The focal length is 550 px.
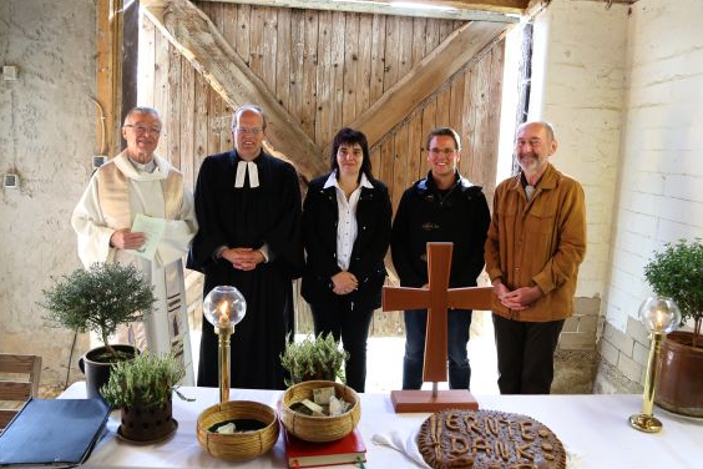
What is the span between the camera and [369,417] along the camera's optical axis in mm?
1741

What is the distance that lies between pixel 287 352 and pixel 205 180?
4.28ft

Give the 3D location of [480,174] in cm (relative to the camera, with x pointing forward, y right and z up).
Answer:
(411, 96, 45)

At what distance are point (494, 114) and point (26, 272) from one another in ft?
10.8

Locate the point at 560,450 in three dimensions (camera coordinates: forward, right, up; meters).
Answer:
(1.52, 0.57, -0.59)

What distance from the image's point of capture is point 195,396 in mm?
1838

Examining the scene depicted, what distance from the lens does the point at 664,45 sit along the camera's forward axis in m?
2.99

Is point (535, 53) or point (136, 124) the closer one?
point (136, 124)

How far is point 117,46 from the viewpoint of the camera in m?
3.27

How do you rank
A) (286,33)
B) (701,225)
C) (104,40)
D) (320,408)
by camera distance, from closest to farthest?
(320,408) → (701,225) → (104,40) → (286,33)

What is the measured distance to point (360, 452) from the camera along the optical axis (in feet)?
4.86

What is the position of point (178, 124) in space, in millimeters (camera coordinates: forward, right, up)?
(3886, -1219, 780)

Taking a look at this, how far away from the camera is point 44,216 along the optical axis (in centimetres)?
330

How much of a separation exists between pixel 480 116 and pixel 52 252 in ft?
9.84

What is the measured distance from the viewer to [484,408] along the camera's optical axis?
1820 millimetres

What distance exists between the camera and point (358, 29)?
152 inches

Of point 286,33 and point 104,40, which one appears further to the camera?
point 286,33

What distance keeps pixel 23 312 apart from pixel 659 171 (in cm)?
380

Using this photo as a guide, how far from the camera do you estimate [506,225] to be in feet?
8.62

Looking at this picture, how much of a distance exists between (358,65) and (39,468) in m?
3.19

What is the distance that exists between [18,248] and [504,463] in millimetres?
3087

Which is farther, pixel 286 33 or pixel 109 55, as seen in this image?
pixel 286 33

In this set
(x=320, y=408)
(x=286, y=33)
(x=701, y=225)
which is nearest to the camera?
(x=320, y=408)
